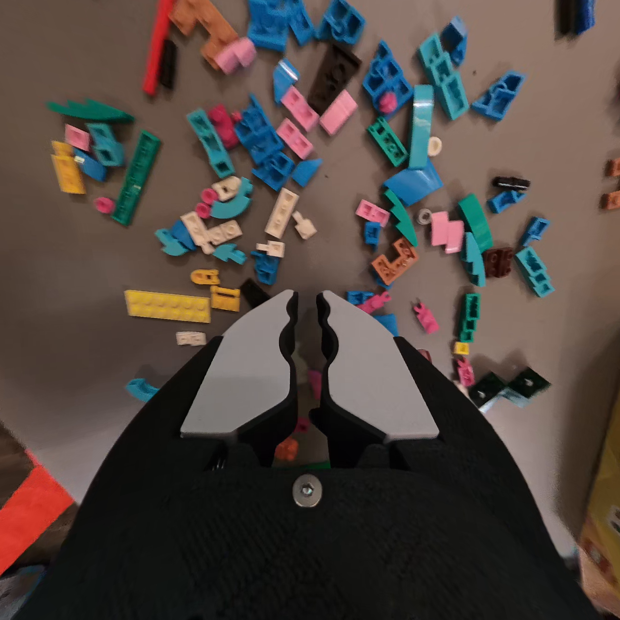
So is pixel <281, 611> further from the camera than 20 mm, would you say? Yes or no?
Yes.
Of pixel <477, 58> and pixel <29, 284>, which one is farther from the camera?
Pixel <29, 284>.
Pick the farther one: pixel <518, 154> or pixel <118, 542>.
Pixel <518, 154>.
What distance separates pixel <168, 229> from the camera? Report lengths in millimetres.
Around 144 mm.
Find the depth of pixel <28, 36>. Report lengths in millimetres.
Around 112 mm.
how far apart pixel <518, 154> and pixel <29, 284>
Report lengths in millimetres.
Around 280 mm.
